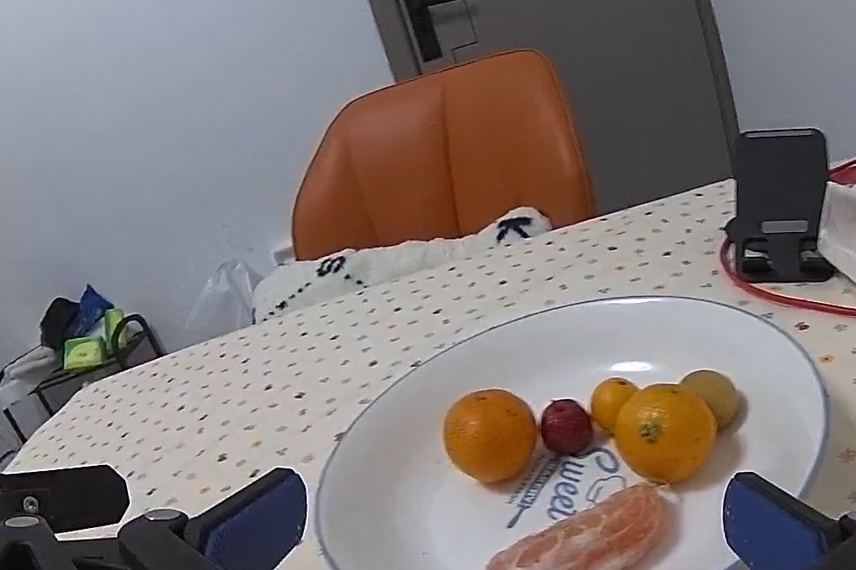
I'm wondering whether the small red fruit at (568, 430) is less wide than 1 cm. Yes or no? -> No
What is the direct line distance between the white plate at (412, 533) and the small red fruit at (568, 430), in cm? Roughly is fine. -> 8 cm
